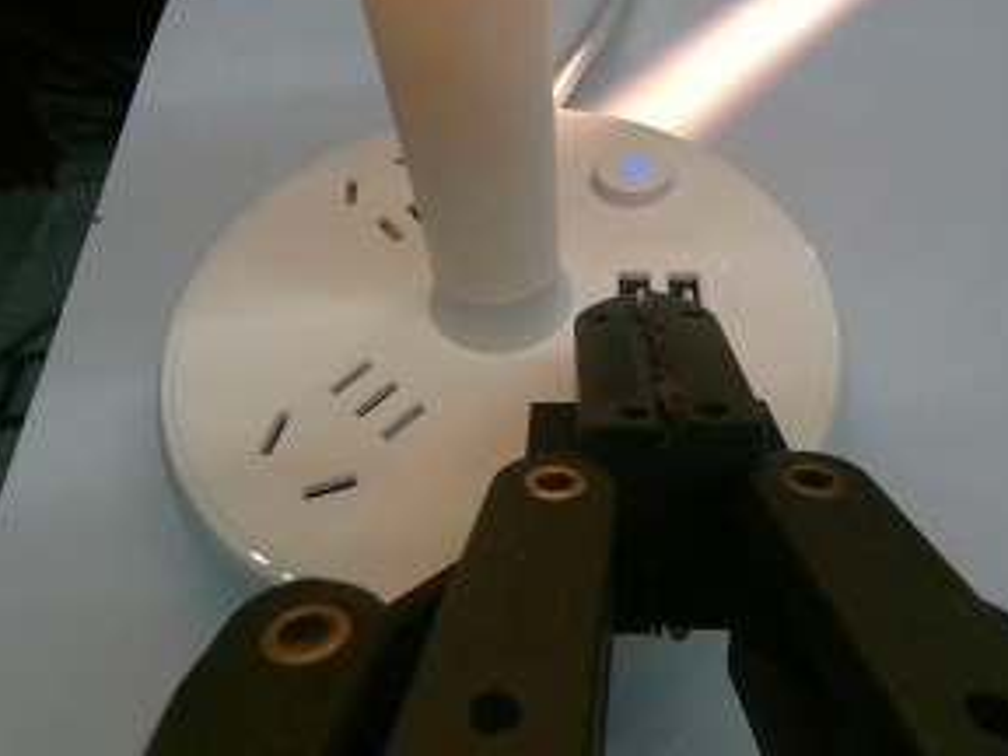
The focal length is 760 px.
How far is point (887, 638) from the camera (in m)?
0.05
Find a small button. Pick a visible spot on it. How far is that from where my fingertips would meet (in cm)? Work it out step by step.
Where the fingertips would meet: at (631, 387), depth ≈ 11.4 cm
Small button: at (631, 173), depth ≈ 15.1 cm
Ahead = object depth - fingertip depth = 15.1 - 11.4 = 3.7 cm
Right of the fingertips ≈ 0.3 cm
Down from the fingertips ≈ -4.0 cm
Straight-line distance = √(ahead² + right² + down²) = √(3.7² + 0.3² + (-4.0)²) = 5.5 cm
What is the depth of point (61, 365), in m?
0.17
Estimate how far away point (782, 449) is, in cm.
8.6
